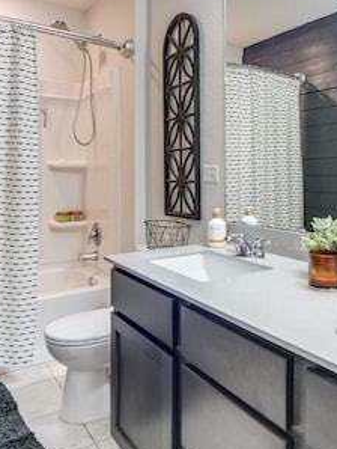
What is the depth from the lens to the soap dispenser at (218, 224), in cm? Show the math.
Opposite edges: (216, 207), (216, 246)
Actual size across the view ≈ 17.2 cm
Size in the image = 246 - 207 = 39 px
Focal length ≈ 400 px
Depth = focal length × actual size / size in the image = 400 × 17.2 / 39 = 176.4 cm
